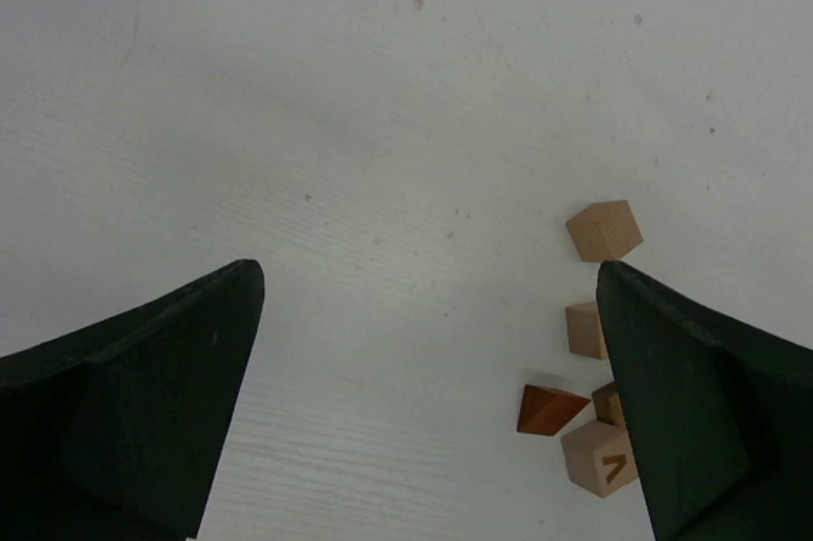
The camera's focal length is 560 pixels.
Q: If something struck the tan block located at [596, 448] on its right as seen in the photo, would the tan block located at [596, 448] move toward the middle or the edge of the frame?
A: the middle
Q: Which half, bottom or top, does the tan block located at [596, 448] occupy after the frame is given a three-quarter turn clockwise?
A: top
